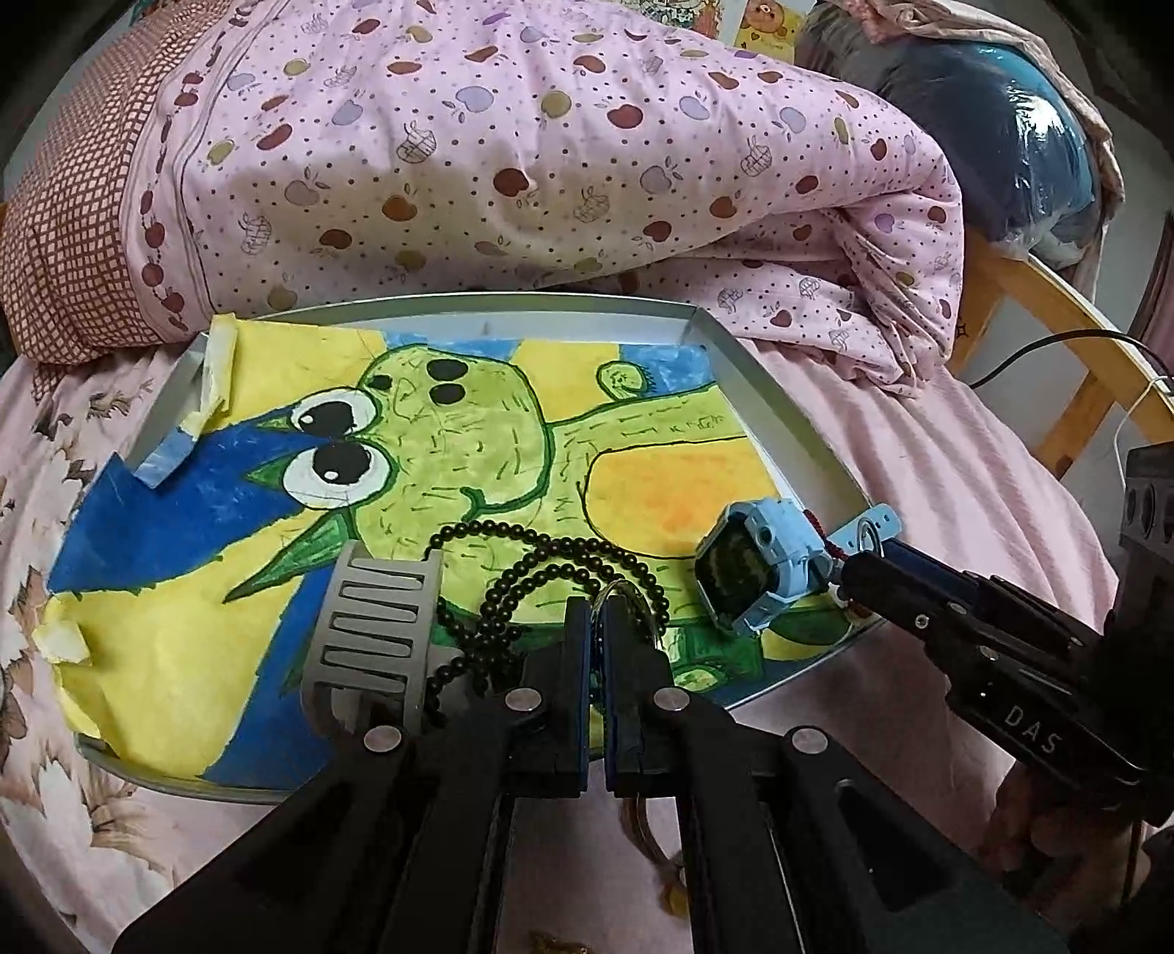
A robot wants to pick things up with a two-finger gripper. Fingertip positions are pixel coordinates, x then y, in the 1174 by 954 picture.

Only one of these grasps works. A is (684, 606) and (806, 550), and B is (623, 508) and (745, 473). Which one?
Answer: A

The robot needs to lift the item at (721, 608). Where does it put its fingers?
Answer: [[678, 576], [814, 582]]

